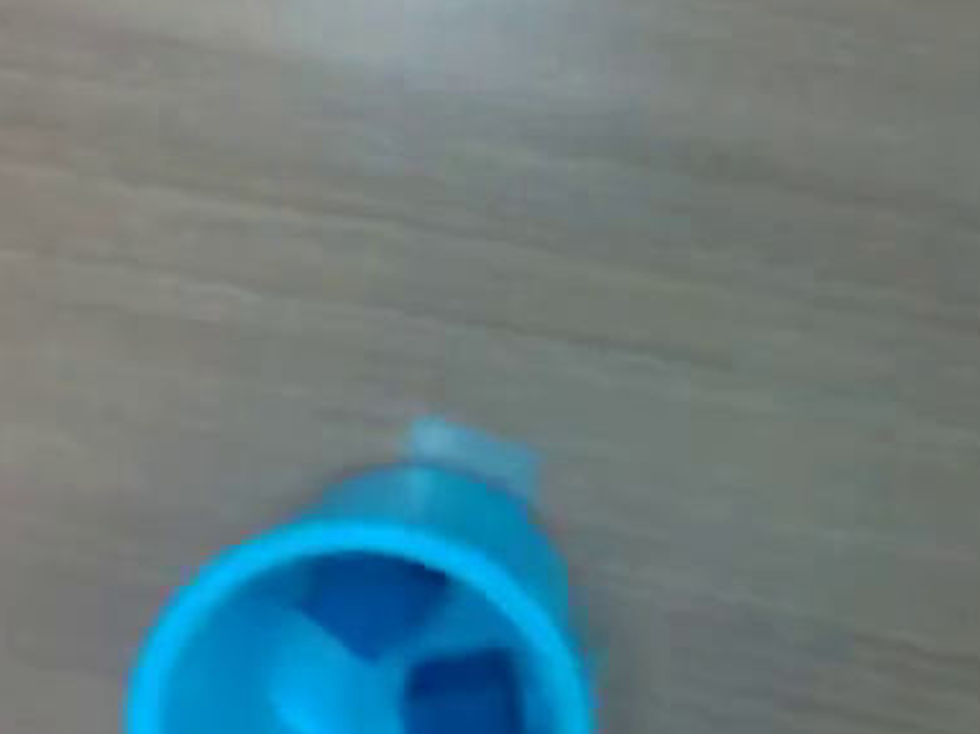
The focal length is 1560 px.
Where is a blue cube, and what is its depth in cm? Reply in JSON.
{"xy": [461, 702], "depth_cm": 36.9}
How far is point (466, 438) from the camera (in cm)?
38.8
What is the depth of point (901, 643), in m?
0.40
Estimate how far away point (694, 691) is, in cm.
40.3
